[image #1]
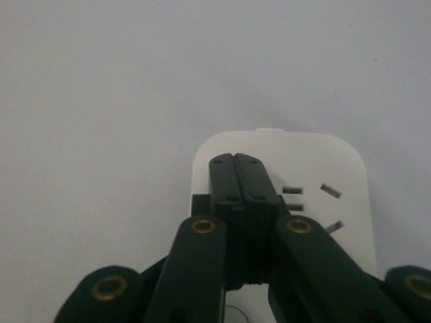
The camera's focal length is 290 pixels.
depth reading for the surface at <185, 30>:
0.176 metres
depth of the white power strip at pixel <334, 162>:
0.115 metres
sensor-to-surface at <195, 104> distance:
0.160 metres
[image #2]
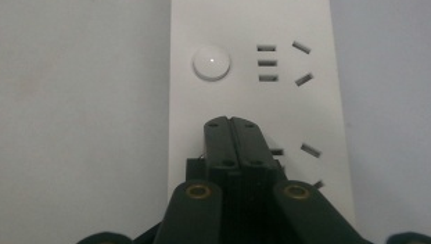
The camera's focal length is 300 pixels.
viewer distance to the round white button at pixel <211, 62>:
0.117 metres
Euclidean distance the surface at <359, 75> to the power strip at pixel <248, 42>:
0.073 metres
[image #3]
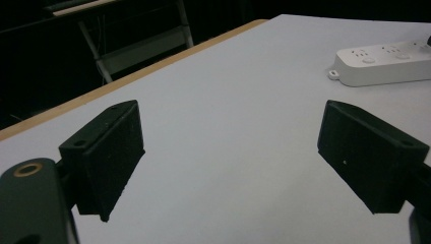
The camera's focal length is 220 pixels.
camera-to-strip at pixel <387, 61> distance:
0.294 metres
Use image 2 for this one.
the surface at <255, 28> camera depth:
0.124 metres
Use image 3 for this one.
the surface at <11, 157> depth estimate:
0.326 metres
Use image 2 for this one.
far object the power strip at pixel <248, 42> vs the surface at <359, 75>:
the surface at <359, 75>
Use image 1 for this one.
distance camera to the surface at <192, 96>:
0.162 metres
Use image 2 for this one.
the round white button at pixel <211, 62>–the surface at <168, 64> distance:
0.041 metres
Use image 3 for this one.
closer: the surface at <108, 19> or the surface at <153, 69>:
the surface at <153, 69>
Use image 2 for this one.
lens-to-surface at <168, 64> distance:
0.150 metres
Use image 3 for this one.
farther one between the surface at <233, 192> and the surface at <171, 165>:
the surface at <171, 165>
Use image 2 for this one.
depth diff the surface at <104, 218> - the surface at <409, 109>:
-0.030 metres
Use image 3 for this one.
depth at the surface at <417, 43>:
0.318 metres
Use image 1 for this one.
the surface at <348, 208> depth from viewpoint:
0.109 metres
